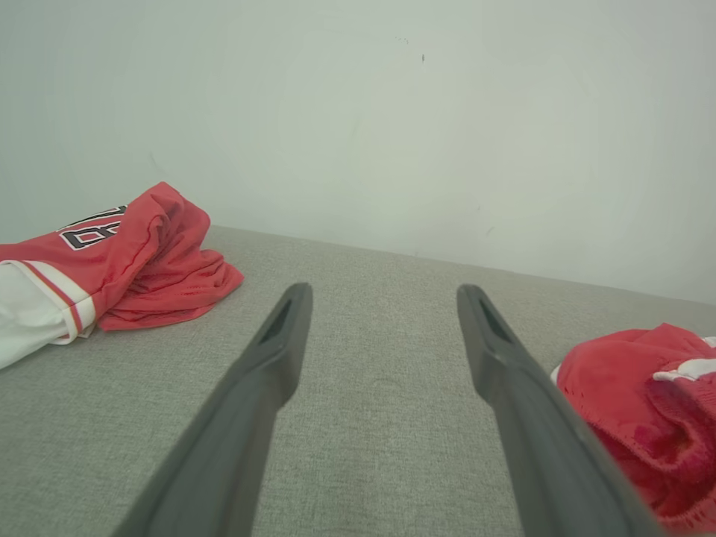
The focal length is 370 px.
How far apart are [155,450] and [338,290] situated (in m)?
0.203

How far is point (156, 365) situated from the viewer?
249mm

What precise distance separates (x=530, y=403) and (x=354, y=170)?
0.586m

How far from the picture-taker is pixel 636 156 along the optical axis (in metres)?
0.598

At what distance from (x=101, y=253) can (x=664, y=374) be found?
16.52 inches

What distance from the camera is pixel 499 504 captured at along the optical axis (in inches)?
7.53

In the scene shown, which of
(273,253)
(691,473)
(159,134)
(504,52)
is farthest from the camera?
(159,134)

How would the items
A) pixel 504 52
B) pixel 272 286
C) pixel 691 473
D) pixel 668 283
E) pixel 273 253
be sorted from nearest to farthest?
pixel 691 473
pixel 272 286
pixel 273 253
pixel 504 52
pixel 668 283

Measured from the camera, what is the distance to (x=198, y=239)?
0.314 meters

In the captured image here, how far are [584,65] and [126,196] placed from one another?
2.571 ft

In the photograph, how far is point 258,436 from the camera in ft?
0.229

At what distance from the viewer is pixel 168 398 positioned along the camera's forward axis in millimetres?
227

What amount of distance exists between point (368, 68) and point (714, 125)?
591mm

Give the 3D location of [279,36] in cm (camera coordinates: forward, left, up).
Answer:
(54.5, 11.4, 34.2)

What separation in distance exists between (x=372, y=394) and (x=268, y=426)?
0.182m

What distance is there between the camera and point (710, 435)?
0.188 metres

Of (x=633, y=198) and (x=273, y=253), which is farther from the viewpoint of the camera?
(x=633, y=198)

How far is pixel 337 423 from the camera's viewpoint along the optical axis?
224 mm

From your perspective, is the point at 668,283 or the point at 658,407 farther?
the point at 668,283

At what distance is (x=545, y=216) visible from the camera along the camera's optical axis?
2.107 ft

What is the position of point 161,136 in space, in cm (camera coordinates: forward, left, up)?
(60.6, 31.9, 21.5)

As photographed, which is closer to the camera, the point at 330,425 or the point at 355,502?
the point at 355,502

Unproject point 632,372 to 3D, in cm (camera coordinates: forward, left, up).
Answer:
(24.5, -19.8, -7.5)
